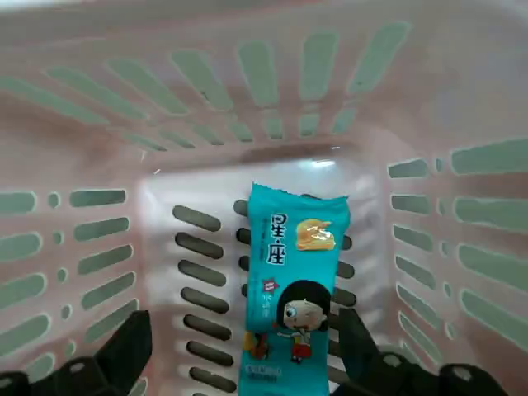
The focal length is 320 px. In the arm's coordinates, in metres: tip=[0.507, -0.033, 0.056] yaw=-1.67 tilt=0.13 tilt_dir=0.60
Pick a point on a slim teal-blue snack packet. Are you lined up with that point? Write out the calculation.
Slim teal-blue snack packet: pixel (292, 292)
Spot straight below the gripper: (251, 300)
Error right in the picture ≈ 0.022 m
Error up in the picture ≈ 0.005 m
Picture right, in the arm's axes = (cos(yaw), sin(yaw)) = (cos(-1.67), sin(-1.67)) = (-0.099, -0.995)
Picture up, in the arm's axes = (-sin(yaw), cos(yaw)) = (0.995, -0.099)
Move = error right * picture right + error up * picture up = 0.022 * (-0.099, -0.995) + 0.005 * (0.995, -0.099) = (0.003, -0.022) m
New position = tip + move = (0.507, -0.033) + (0.003, -0.022) = (0.510, -0.055) m
Length of the move = sqrt(0.003^2 + (-0.022)^2) = 0.022 m
Lined up (within 0.02 m)? 0.022 >= 0.02, so no
